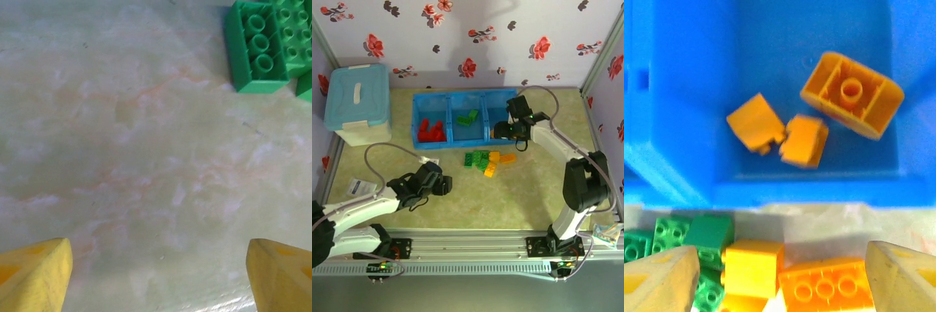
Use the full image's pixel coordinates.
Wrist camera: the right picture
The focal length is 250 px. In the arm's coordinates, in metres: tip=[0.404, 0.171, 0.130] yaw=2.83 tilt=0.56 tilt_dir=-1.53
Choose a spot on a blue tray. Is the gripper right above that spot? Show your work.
Blue tray: at (665, 162)
Where the gripper would land: (812, 213)
Error right in the image ≈ -0.059 m
Error up in the image ≈ 0.038 m
Image right, in the arm's axes = (cos(yaw), sin(yaw)) = (cos(2.83), sin(2.83)) = (-0.952, 0.307)
Image up, in the arm's axes = (-sin(yaw), cos(yaw)) = (-0.307, -0.952)
Move = error right × image right + error up × image up = -0.059 × (-0.952, 0.307) + 0.038 × (-0.307, -0.952) = (0.045, -0.054) m
Goal = tip + move = (0.404, 0.171) + (0.045, -0.054) = (0.449, 0.117) m
Distance to move = √(0.045² + (-0.054)²) = 0.070 m
Lined up (within 0.02 m)? 0.070 ≥ 0.02, so no
